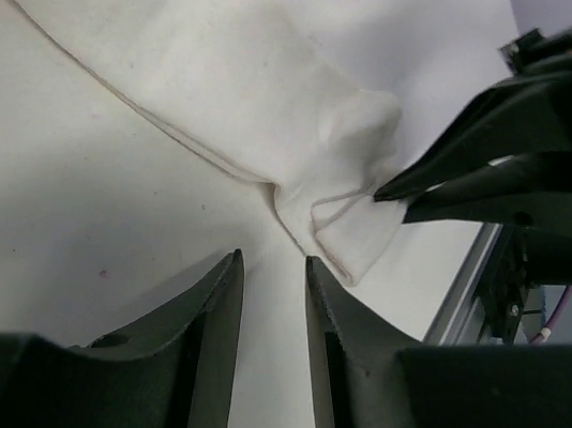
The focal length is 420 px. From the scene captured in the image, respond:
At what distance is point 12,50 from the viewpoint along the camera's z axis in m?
0.120

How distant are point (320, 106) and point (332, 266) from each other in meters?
0.083

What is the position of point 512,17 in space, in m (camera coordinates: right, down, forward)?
(0.282, -0.245, 0.513)

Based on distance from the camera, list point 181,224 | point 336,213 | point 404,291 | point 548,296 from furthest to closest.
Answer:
point 548,296
point 404,291
point 336,213
point 181,224

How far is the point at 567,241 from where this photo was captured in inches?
14.02

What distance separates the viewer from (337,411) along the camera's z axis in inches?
2.00

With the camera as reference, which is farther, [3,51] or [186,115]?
[186,115]

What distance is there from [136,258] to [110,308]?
18mm

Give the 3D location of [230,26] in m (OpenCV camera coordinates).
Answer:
(-0.024, -0.081, 0.180)

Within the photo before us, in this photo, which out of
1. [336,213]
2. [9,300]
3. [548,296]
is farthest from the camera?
[548,296]

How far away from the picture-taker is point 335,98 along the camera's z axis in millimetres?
226

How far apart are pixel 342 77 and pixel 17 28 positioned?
15.7 cm

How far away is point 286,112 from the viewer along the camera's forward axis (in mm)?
199

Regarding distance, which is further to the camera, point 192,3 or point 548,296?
point 548,296

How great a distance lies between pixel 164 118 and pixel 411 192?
119 millimetres

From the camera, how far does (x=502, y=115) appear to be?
0.143 m

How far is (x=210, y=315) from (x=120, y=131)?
0.264 ft

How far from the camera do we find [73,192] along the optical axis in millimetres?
128

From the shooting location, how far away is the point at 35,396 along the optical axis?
3.2 centimetres

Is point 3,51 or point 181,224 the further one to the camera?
point 181,224

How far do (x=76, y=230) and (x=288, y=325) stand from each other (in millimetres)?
99

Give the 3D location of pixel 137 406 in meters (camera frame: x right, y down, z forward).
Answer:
(-0.018, 0.023, 0.050)

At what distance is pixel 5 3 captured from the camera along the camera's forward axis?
120 mm
